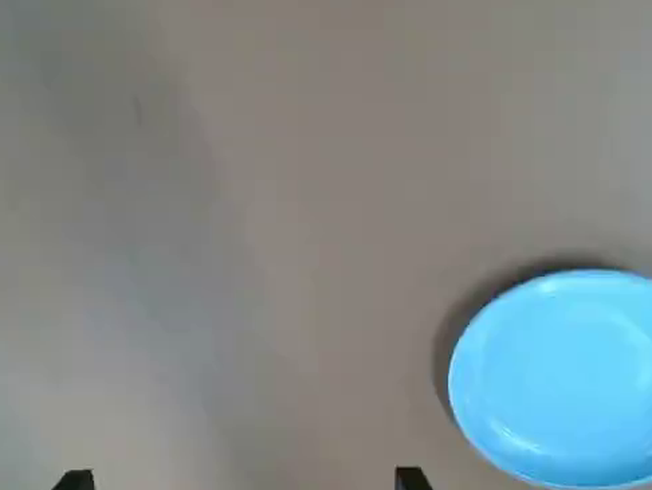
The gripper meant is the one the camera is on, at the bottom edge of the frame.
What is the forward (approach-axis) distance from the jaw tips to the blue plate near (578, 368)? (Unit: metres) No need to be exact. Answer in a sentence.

The along-axis distance from the fingertips to the blue plate near (578, 368) works out to 0.27 metres.

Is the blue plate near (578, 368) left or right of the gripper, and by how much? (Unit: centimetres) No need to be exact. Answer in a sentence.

The lateral shift required before the jaws line up with the blue plate near (578, 368) is 25 centimetres right.

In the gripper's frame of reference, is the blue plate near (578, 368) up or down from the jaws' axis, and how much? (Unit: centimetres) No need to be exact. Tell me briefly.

It's 4 centimetres down in the gripper's frame.

